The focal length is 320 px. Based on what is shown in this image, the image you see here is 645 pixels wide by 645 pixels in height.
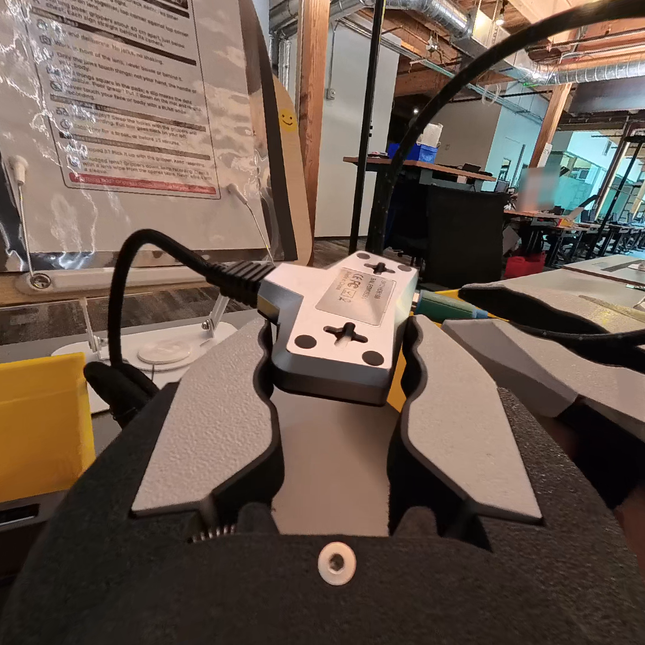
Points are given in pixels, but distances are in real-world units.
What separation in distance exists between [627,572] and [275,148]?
427 millimetres

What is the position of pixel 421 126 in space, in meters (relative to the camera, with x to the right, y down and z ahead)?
(0.049, -0.095, 0.159)

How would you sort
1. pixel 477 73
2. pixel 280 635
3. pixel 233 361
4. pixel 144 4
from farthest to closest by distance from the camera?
pixel 144 4 → pixel 477 73 → pixel 233 361 → pixel 280 635

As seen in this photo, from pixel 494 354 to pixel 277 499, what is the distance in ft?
0.689

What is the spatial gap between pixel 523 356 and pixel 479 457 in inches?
2.63

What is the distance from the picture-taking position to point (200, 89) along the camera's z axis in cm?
33.3

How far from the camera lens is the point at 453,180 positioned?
9.098 feet

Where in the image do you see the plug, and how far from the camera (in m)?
(445,306), 0.148 m

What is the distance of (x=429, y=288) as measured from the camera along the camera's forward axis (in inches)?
47.48

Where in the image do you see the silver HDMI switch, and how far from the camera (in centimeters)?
[343,323], 11.2 centimeters

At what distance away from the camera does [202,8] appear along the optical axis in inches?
12.96

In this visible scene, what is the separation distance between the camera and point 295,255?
399mm

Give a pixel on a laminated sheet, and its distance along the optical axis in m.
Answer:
[118, 97], 0.296 m

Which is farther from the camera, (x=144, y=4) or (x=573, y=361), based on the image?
(x=144, y=4)

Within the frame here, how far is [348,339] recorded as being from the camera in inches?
4.14

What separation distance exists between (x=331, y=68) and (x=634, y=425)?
19.338ft

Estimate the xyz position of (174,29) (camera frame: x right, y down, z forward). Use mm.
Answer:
(-134, -266, 317)

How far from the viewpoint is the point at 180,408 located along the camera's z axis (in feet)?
0.270

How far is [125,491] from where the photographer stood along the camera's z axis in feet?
0.207

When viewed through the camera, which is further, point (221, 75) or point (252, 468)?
point (221, 75)
